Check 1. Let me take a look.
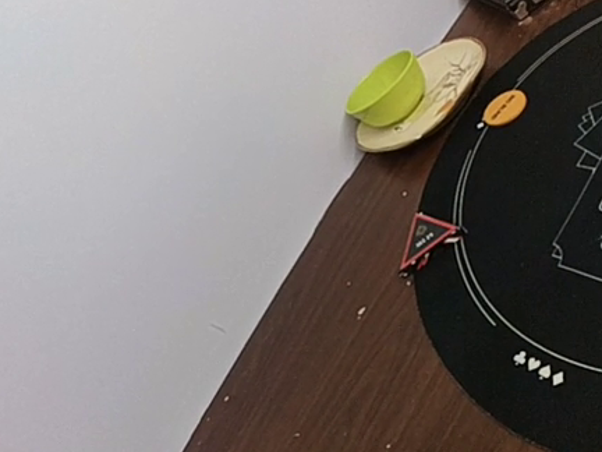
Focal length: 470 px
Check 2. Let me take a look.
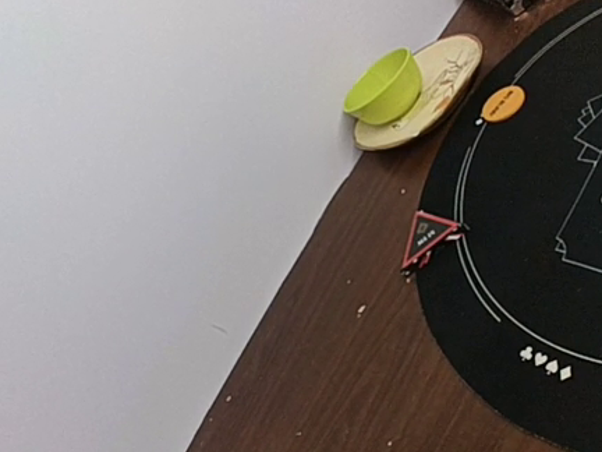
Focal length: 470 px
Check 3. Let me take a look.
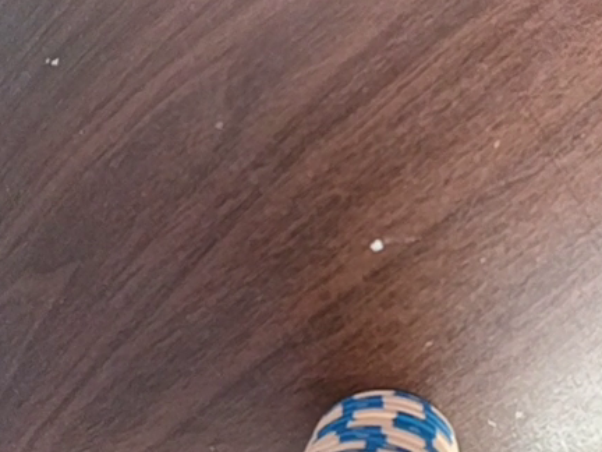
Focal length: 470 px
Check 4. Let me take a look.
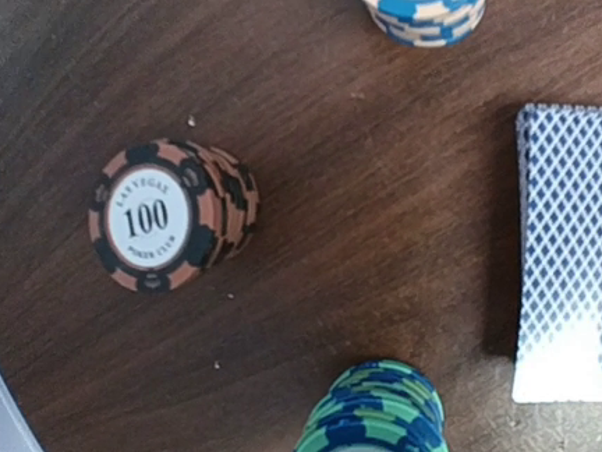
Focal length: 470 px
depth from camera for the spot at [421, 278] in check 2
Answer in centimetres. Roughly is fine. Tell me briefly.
Depth: 38cm.
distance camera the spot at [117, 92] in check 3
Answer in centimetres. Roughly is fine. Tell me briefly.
It's roughly 12cm from the lens.
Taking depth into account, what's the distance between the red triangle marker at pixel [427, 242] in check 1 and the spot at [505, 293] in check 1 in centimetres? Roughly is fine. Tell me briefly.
About 10cm, straight-line.
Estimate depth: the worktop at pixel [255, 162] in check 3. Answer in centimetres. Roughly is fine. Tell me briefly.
Its depth is about 11cm.
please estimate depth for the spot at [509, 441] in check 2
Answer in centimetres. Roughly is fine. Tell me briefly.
It's 23cm away.
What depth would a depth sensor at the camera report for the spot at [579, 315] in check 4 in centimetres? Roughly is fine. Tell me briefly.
11cm, roughly.
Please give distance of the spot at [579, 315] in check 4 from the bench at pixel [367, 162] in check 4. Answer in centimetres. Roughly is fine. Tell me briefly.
Around 8cm, point to point.
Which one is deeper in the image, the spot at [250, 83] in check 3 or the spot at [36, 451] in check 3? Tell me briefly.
The spot at [36, 451] in check 3 is further away.
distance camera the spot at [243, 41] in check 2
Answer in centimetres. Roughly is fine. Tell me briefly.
It's about 55cm away.
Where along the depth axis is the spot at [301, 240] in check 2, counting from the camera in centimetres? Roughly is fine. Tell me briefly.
The spot at [301, 240] in check 2 sits about 60cm away.
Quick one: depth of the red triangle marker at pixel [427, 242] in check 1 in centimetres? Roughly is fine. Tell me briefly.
The camera is 39cm from the red triangle marker at pixel [427, 242] in check 1.
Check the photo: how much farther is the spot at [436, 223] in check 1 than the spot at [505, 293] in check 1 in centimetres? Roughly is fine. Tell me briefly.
Close to 9cm.
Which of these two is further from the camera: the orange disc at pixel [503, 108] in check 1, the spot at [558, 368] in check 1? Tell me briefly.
That's the orange disc at pixel [503, 108] in check 1.
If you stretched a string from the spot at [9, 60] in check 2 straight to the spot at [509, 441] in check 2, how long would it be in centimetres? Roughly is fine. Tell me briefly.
~57cm
